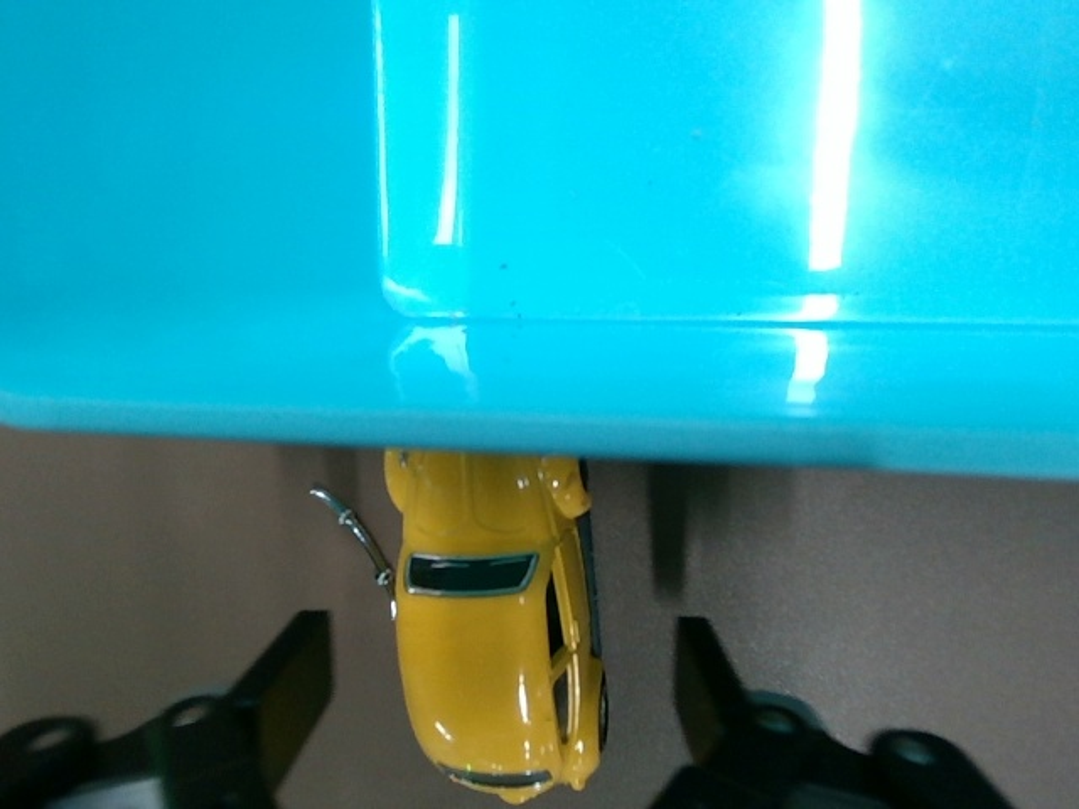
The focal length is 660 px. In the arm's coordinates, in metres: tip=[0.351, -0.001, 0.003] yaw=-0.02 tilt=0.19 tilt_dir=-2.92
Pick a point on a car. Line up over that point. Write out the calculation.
Car: pixel (503, 681)
Spot straight below the gripper: (503, 658)
Error right in the image ≈ 0.007 m
Error up in the image ≈ 0.008 m (measured parallel to the ground, though from here the point appears below the landing spot)
Image right, in the arm's axes = (cos(yaw), sin(yaw)) = (cos(-0.02), sin(-0.02)) = (1.000, -0.020)
Image up, in the arm's axes = (-sin(yaw), cos(yaw)) = (0.020, 1.000)
Move = error right × image right + error up × image up = 0.007 × (1.000, -0.020) + 0.008 × (0.020, 1.000) = (0.007, 0.008) m
New position = tip + move = (0.351, -0.001) + (0.007, 0.008) = (0.358, 0.007) m
Length of the move = √(0.007² + 0.008²) = 0.011 m
Lined up already (within 0.02 m)? 0.011 < 0.02, so yes
